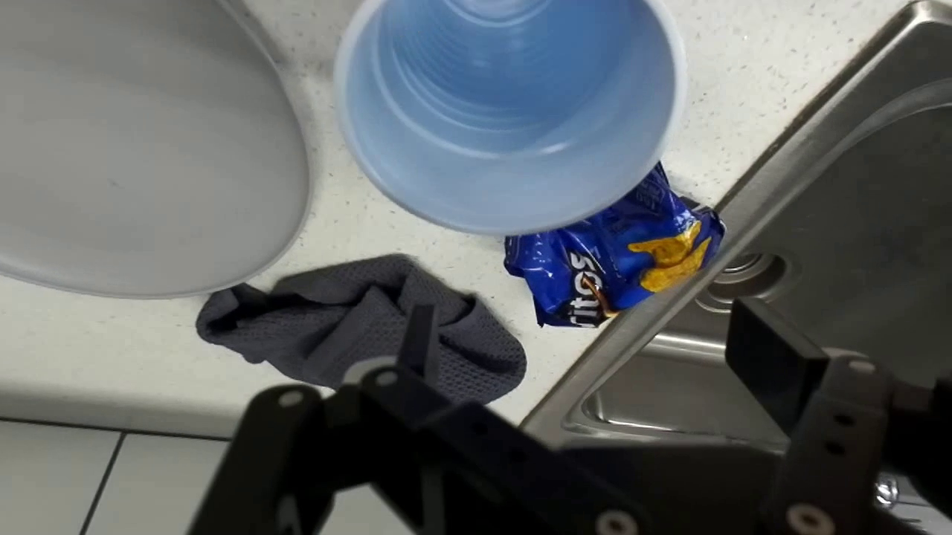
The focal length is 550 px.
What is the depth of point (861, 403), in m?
0.101
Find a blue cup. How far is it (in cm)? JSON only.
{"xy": [563, 84], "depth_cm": 21.4}
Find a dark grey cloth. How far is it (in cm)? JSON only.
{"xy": [329, 322], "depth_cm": 37.7}
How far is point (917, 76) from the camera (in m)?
0.269
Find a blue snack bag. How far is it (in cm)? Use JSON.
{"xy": [596, 264], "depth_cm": 32.0}
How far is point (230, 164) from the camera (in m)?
0.303
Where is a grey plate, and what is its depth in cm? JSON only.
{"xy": [157, 179], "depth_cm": 31.3}
